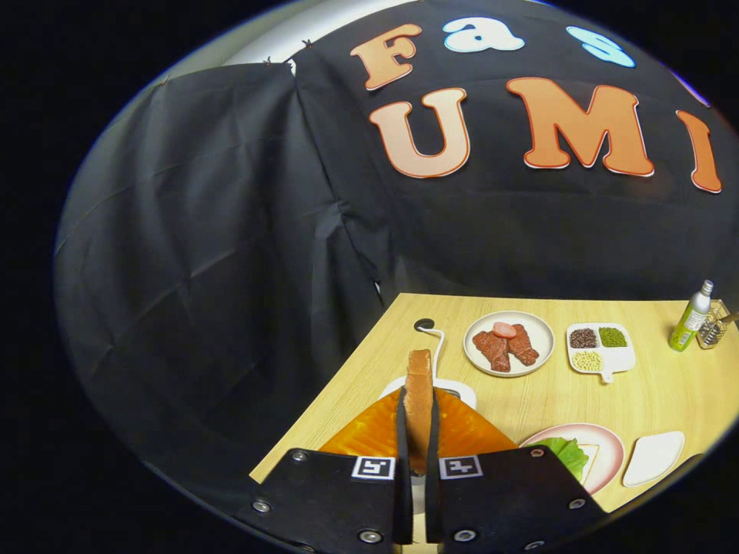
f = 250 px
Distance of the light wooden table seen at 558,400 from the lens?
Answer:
It's roughly 289 millimeters from the lens.
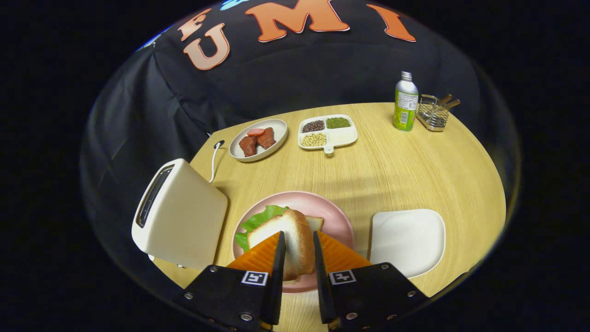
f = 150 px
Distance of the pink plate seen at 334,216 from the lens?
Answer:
It's roughly 224 millimeters from the lens.
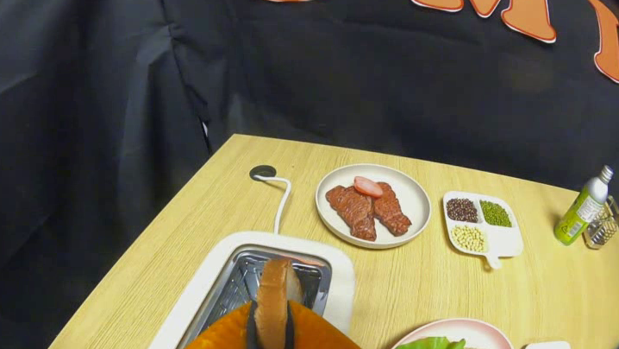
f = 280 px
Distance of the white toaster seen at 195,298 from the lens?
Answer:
It's roughly 175 millimeters from the lens.
